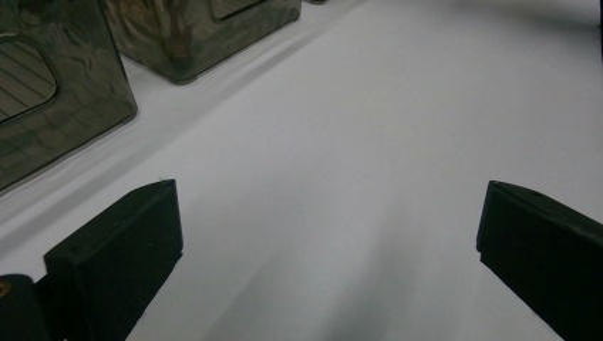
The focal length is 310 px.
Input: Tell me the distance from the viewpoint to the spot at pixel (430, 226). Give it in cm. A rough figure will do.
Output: Looks like 16 centimetres.
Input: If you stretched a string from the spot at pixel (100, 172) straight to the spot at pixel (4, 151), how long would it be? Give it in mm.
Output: It comes to 37 millimetres.
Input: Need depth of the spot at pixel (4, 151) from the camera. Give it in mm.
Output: Maybe 136 millimetres.
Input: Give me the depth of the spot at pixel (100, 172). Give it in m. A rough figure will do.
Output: Its depth is about 0.16 metres.
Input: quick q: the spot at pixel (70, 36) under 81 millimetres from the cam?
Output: no
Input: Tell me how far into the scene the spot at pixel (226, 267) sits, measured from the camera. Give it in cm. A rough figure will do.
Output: 13 centimetres or so.
